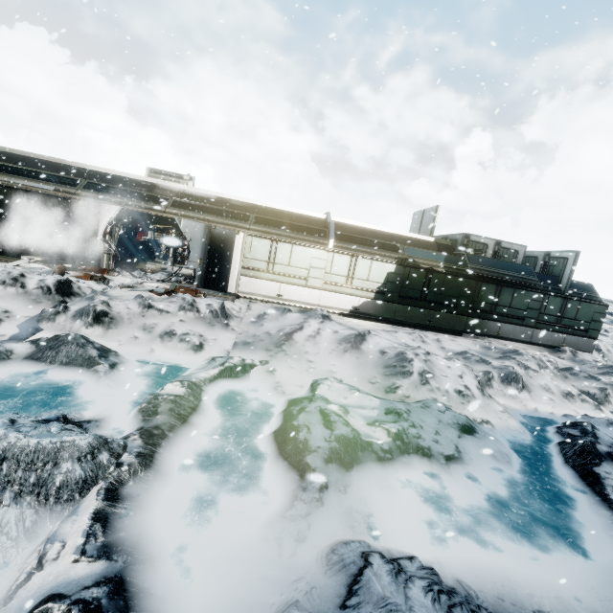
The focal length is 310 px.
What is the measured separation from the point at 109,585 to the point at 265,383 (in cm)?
516

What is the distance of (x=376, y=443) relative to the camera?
18.8ft

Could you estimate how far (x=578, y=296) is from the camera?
1544cm

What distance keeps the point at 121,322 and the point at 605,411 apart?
51.7 feet

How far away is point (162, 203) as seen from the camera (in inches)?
702

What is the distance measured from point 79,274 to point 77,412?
26.9ft

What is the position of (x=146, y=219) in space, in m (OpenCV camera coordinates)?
(-11.56, -6.24, 22.08)

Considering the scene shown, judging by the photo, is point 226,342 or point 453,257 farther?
point 453,257

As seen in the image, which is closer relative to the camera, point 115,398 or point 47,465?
point 47,465

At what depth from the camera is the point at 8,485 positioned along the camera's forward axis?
3504 millimetres

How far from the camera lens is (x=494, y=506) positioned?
5.25 metres

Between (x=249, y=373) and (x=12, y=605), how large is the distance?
5703 mm

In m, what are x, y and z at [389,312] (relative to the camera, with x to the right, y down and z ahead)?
(3.86, 0.29, 14.29)

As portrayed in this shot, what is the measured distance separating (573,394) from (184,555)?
12.5 meters

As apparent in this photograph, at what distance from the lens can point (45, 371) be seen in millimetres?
6508

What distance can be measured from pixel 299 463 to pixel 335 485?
64 cm

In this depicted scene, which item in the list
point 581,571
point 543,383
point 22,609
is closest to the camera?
point 22,609

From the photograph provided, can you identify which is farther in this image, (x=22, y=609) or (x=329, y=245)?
(x=329, y=245)

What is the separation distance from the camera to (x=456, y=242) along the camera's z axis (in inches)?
657

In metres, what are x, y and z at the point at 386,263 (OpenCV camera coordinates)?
(3.62, -1.93, 13.87)

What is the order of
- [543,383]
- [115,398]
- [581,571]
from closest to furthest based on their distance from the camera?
[581,571] < [115,398] < [543,383]

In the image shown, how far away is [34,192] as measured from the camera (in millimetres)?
12070

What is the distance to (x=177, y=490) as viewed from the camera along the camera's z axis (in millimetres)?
4301
